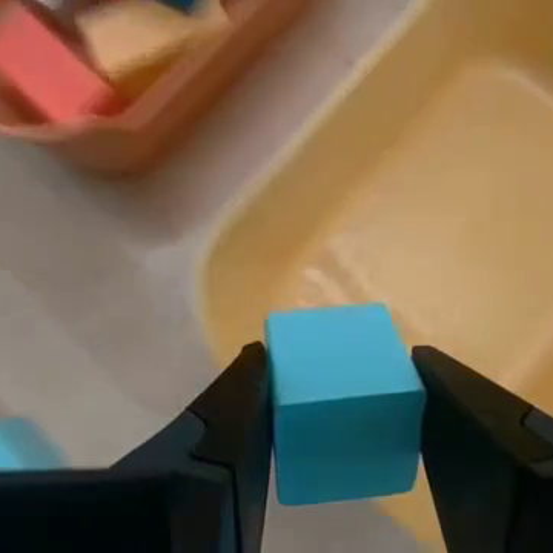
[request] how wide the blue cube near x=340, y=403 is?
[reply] 2.8 centimetres
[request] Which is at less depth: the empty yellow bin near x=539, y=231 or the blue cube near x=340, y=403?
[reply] The blue cube
